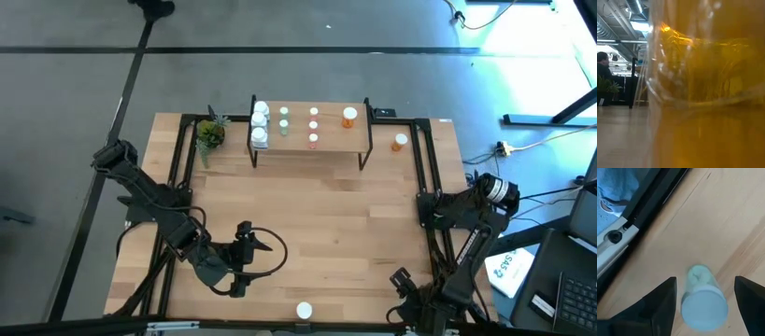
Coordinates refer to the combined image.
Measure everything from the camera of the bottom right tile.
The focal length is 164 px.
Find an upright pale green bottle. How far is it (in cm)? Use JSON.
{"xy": [703, 303], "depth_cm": 8.8}
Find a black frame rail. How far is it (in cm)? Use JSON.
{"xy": [646, 213], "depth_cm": 14.2}
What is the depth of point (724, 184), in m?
0.139
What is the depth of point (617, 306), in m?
0.165
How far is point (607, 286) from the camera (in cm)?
16.1
